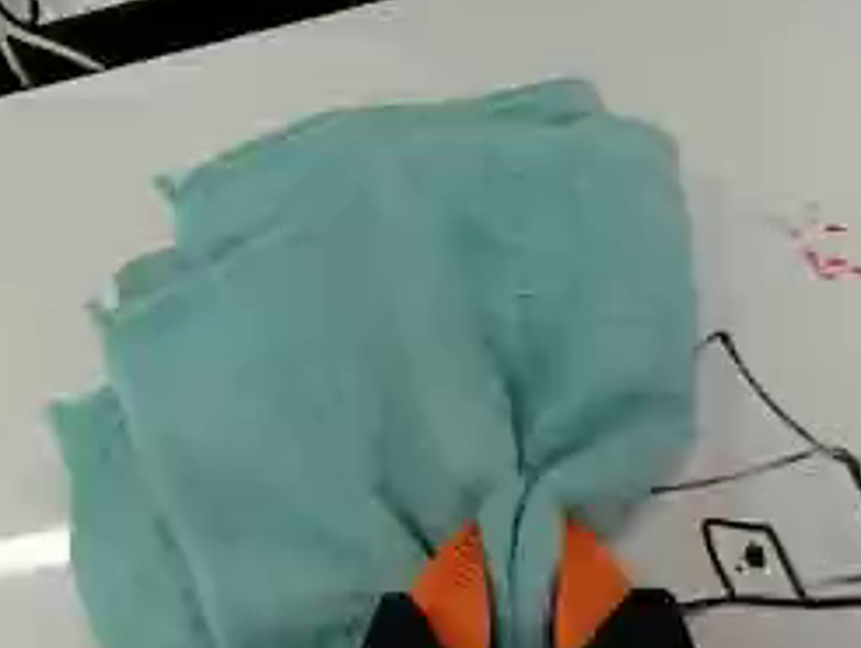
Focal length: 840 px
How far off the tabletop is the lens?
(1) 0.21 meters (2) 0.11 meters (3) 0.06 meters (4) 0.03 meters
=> (1)
